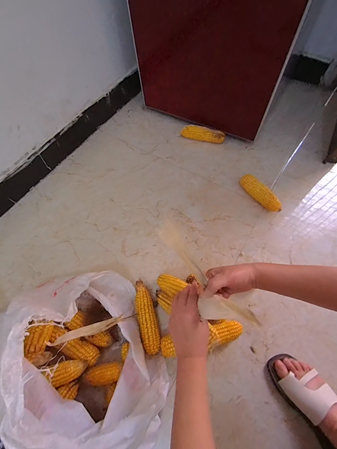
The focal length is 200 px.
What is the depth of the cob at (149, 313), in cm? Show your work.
Edges: (139, 280), (155, 355)
True size ≈ 21.1 cm
Apparent size = √((155 − 139)² + (355 − 280)²) = 77 px
Depth = focal length × true size / apparent size = 200 × 21.1 / 77 = 54.8 cm
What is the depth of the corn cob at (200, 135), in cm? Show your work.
Edges: (181, 130), (225, 138)
True size ≈ 18.4 cm
Apparent size = √((225 − 181)² + (138 − 130)²) = 45 px
Depth = focal length × true size / apparent size = 200 × 18.4 / 45 = 81.8 cm
